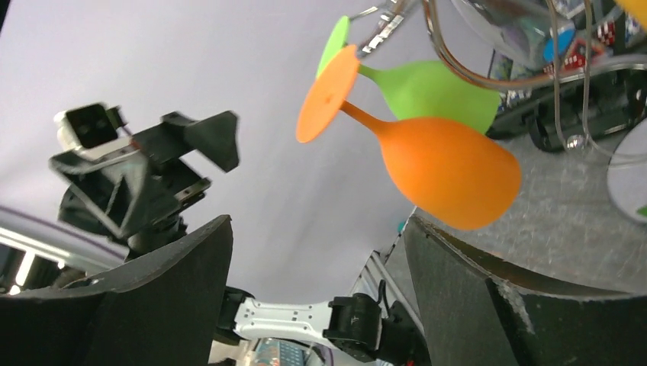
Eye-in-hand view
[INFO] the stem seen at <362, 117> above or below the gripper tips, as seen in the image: above
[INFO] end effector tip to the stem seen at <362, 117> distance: 12.4 centimeters
